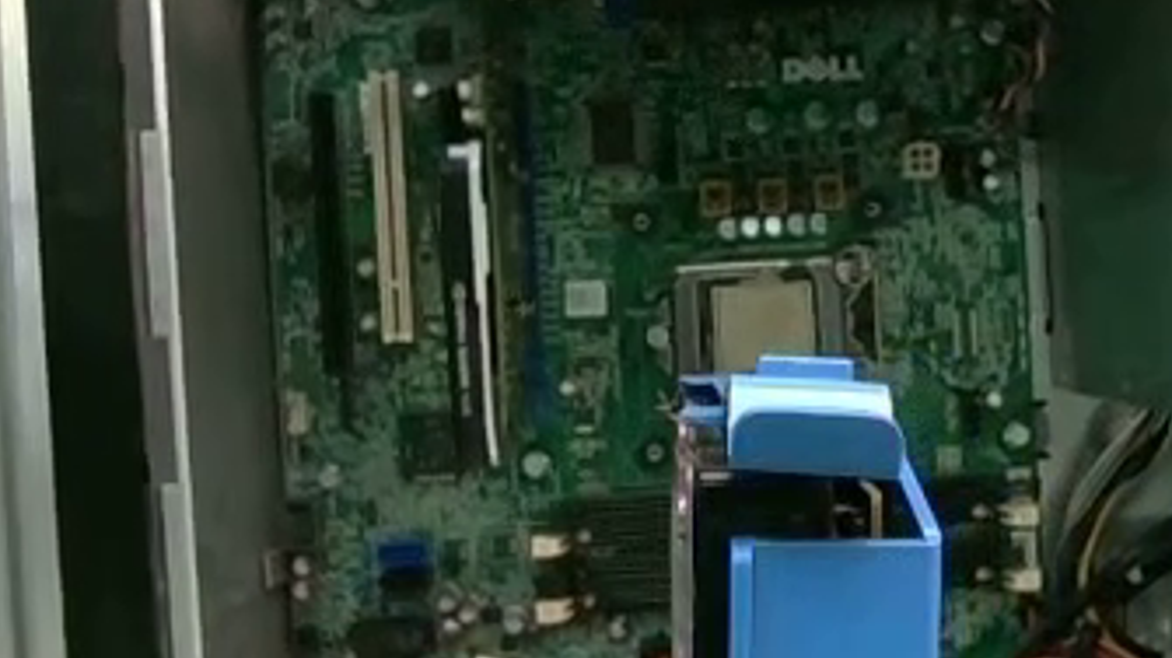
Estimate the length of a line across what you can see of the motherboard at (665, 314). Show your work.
Real size ≈ 24.4 cm
Edges: (279, 335), (1033, 295)
Size in the image = √((1033 - 279)² + (335 - 295)²) = 755 px
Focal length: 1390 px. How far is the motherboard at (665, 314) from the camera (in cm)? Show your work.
Distance = focal length · real size / size in the image = 1390 · 24.4 / 755 = 44.9 cm
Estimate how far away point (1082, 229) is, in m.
0.420
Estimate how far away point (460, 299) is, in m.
0.376
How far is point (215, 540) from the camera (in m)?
0.387
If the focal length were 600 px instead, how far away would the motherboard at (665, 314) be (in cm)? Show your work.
Distance = focal length · real size / size in the image = 600 · 24.4 / 755 = 19.4 cm
